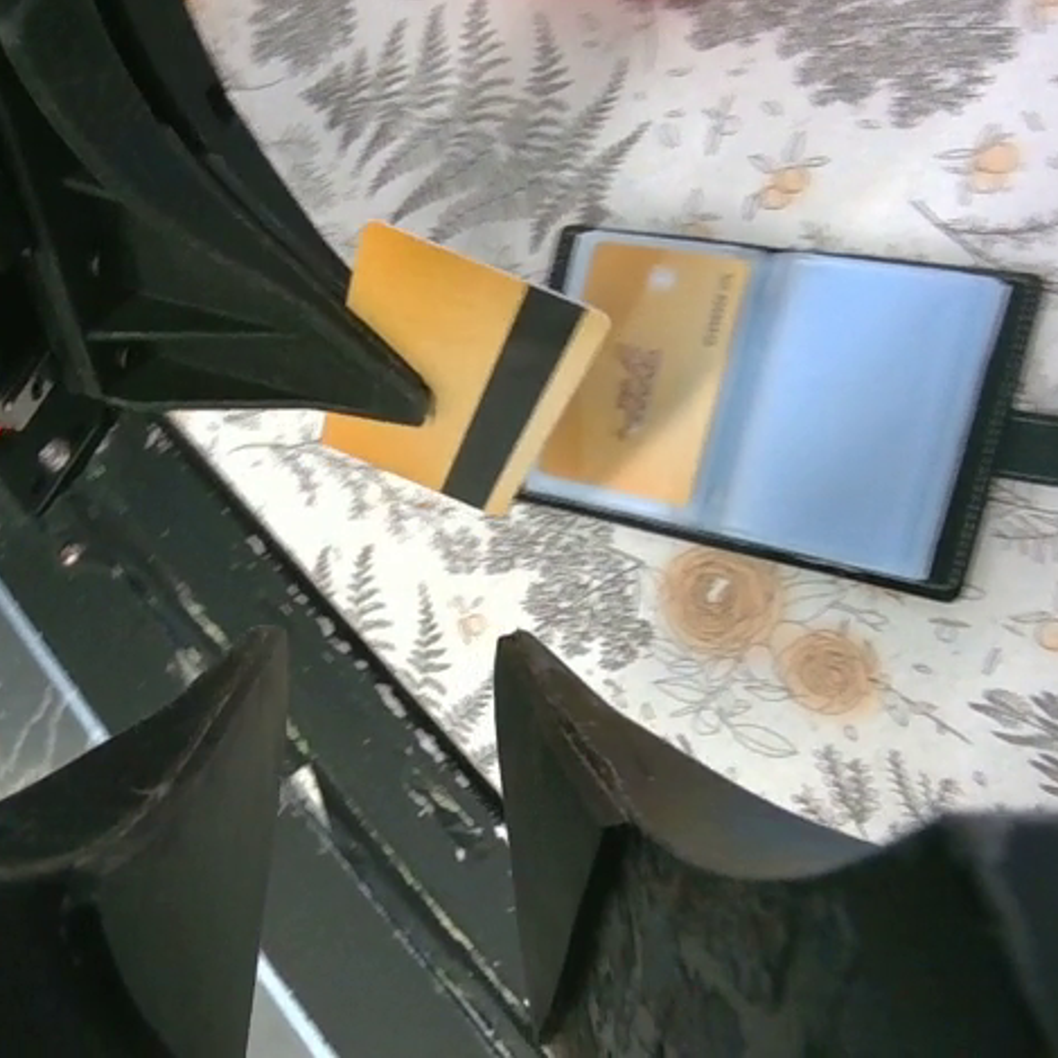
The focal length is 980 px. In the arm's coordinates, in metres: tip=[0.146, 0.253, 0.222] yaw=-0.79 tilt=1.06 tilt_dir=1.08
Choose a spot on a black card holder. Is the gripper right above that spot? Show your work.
Black card holder: at (1052, 450)
Spot straight below the gripper: (693, 638)
Error right in the picture: about 0.109 m
Error up in the picture: about 0.055 m
Picture right, in the arm's axes = (cos(yaw), sin(yaw)) = (cos(-0.79), sin(-0.79)) = (0.704, -0.710)
Picture up, in the arm's axes = (-sin(yaw), cos(yaw)) = (0.710, 0.704)
Move = error right * picture right + error up * picture up = 0.109 * (0.704, -0.710) + 0.055 * (0.710, 0.704) = (0.116, -0.039) m
New position = tip + move = (0.146, 0.253) + (0.116, -0.039) = (0.262, 0.214) m
Length of the move = sqrt(0.116^2 + (-0.039)^2) = 0.122 m
Lined up (within 0.02 m)? 0.122 >= 0.02, so no
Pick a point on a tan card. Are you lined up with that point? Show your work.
Tan card: at (635, 427)
Spot straight below the gripper: (693, 638)
Error right in the picture: about -0.013 m
Error up in the picture: about 0.072 m
Picture right, in the arm's axes = (cos(yaw), sin(yaw)) = (cos(-0.79), sin(-0.79)) = (0.704, -0.710)
Picture up, in the arm's axes = (-sin(yaw), cos(yaw)) = (0.710, 0.704)
Move = error right * picture right + error up * picture up = -0.013 * (0.704, -0.710) + 0.072 * (0.710, 0.704) = (0.042, 0.060) m
New position = tip + move = (0.146, 0.253) + (0.042, 0.060) = (0.188, 0.313) m
Length of the move = sqrt(0.042^2 + 0.060^2) = 0.073 m
Lined up (within 0.02 m)? 0.073 >= 0.02, so no
